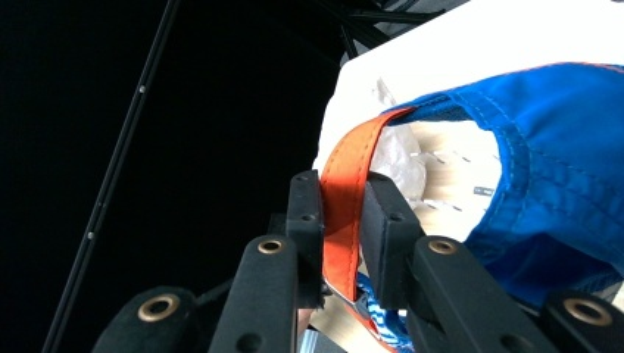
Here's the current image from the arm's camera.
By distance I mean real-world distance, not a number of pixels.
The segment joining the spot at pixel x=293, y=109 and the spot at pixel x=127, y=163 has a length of 0.724 m.
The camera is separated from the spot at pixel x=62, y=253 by 1.006 m.
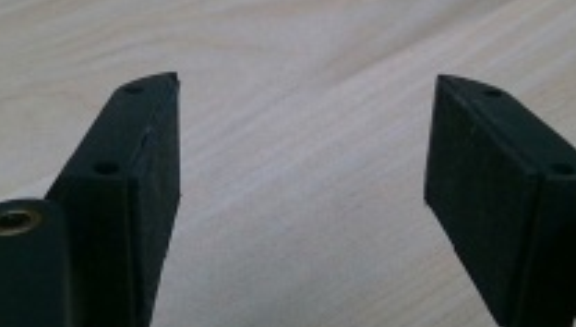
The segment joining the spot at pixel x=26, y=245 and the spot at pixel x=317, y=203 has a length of 0.095 m.
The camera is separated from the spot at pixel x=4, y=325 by 0.057 m.
